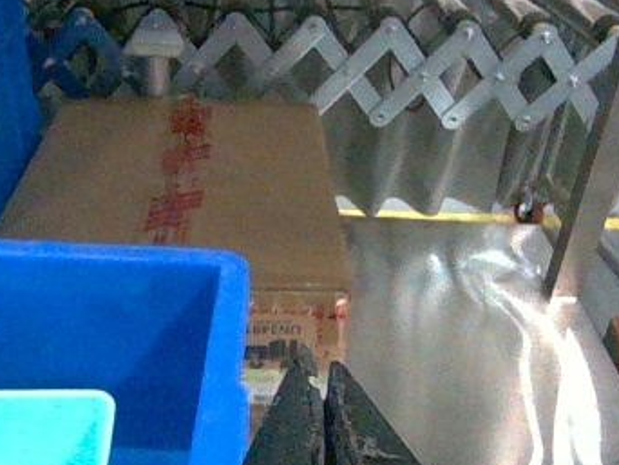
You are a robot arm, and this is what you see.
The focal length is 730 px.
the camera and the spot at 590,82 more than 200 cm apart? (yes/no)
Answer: no
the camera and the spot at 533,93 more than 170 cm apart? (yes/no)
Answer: no
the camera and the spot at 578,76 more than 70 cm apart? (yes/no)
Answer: yes
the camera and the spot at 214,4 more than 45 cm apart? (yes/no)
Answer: yes
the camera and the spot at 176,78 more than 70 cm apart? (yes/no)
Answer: yes
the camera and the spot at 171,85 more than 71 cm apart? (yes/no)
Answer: yes
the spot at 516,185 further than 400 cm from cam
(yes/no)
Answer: no
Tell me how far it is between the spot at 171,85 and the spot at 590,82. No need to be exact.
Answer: 61 cm
